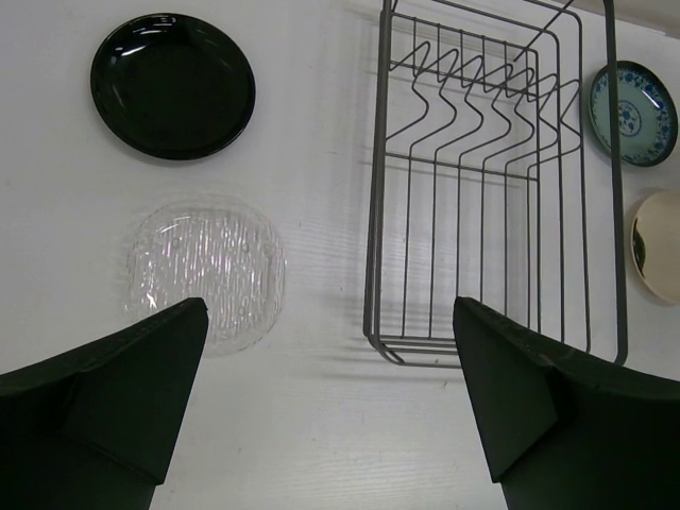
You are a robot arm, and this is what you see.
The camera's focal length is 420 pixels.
1. From the viewpoint of someone looking back toward the camera, is the black plate at column 173, row 82 on their right or left?
right
2. Assuming grippers parked at each side edge of the image and the closer one picks things up, will the left gripper pick up the rack at column 478, row 215?
no
